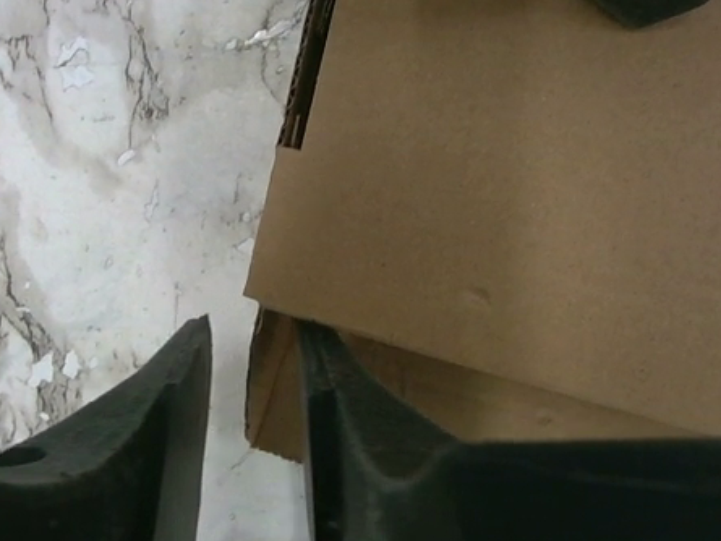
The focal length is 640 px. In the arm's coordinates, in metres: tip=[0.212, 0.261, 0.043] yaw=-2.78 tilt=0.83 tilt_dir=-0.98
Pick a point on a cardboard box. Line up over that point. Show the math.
Cardboard box: at (527, 191)
Spot straight below the gripper: (255, 329)
Offset right in the image ≈ 0.057 m
Offset up in the image ≈ 0.031 m
Image right, in the arm's axes = (cos(yaw), sin(yaw)) = (cos(-2.78), sin(-2.78)) = (-0.935, -0.354)
Image up, in the arm's axes = (-sin(yaw), cos(yaw)) = (0.354, -0.935)
Move = offset right * image right + offset up * image up = 0.057 * (-0.935, -0.354) + 0.031 * (0.354, -0.935) = (-0.042, -0.049) m
Goal = tip + move = (0.212, 0.261) + (-0.042, -0.049) = (0.170, 0.212) m
Length of the move = sqrt((-0.042)^2 + (-0.049)^2) = 0.065 m
Lined up to begin with (within 0.02 m)? 0.065 >= 0.02, so no
